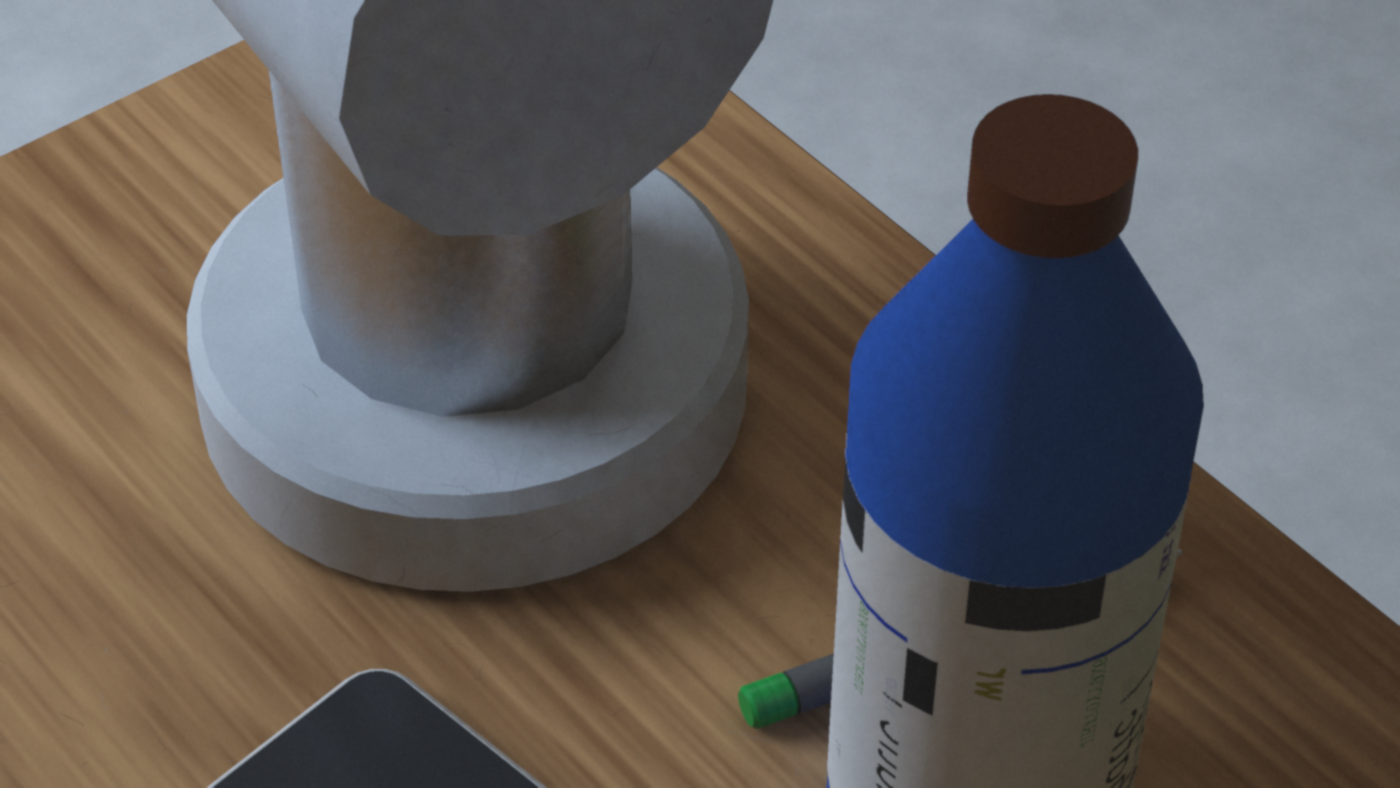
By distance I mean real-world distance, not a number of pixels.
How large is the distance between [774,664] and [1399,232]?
3.568 feet

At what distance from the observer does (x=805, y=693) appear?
2.250ft

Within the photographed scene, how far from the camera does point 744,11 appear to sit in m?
0.639

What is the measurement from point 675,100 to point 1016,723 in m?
0.158

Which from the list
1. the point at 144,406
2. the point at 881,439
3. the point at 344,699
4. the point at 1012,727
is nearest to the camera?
the point at 881,439

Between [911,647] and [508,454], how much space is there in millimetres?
150

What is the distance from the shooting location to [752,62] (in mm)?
1809

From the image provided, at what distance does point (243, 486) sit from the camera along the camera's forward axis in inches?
28.46

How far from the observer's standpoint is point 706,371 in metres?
0.722

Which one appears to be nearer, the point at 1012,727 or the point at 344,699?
the point at 1012,727

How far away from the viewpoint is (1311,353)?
5.372 feet

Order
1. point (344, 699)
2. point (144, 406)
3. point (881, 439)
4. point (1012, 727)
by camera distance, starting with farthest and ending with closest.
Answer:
point (144, 406), point (344, 699), point (1012, 727), point (881, 439)

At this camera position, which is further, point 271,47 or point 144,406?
point 144,406

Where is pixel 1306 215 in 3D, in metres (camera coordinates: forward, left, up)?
(1.715, -0.356, 0.105)

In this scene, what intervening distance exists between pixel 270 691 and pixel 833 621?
137mm

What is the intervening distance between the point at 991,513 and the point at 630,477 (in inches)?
6.74

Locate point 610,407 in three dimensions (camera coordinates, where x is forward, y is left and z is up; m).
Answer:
(0.713, 0.022, -0.003)

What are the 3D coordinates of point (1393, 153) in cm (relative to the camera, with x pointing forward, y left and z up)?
(175.3, -41.6, 14.4)

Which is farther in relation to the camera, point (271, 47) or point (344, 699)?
point (344, 699)

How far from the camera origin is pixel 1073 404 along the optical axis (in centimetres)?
54.1

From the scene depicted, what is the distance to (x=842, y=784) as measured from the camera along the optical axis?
0.645 metres

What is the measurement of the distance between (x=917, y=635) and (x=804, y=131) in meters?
1.200

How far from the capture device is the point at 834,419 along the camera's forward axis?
0.758 meters
